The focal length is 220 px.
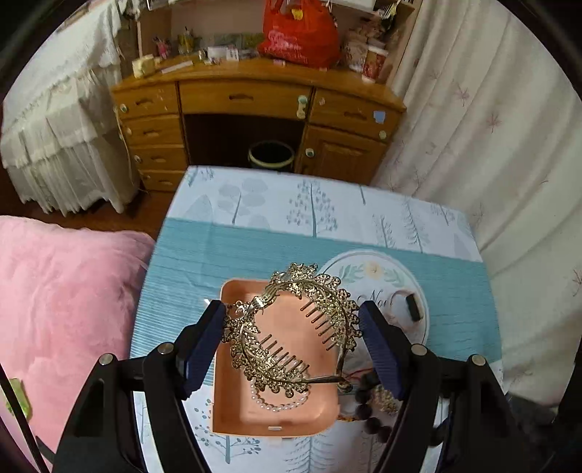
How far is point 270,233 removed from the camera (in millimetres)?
339

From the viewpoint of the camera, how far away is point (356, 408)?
220 mm

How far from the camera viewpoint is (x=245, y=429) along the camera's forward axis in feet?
0.586

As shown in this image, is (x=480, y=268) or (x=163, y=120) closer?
(x=480, y=268)

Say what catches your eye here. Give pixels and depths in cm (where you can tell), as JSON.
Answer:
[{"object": "red bag", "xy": [298, 32]}, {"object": "pink blanket", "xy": [61, 302]}, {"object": "peach tray", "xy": [232, 407], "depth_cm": 20.7}, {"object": "gold hair comb", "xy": [291, 331]}, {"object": "white pearl bracelet", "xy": [276, 402]}, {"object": "wooden desk", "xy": [254, 108], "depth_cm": 69.2}]

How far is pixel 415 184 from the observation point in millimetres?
629

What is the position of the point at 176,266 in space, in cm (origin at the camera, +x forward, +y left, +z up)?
(28.9, 16.0, -2.7)

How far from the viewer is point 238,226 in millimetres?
337

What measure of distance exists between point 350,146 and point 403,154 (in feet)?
0.713

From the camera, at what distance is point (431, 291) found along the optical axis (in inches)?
12.80

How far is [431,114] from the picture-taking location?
0.506 meters

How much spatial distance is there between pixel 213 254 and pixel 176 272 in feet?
0.200

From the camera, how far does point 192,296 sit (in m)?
0.273

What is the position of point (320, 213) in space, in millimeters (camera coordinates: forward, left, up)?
(373, -52, 57)

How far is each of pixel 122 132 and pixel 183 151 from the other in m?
0.341

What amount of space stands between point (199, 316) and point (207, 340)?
198 millimetres

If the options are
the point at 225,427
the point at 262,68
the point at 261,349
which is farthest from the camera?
the point at 262,68

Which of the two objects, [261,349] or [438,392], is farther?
[261,349]
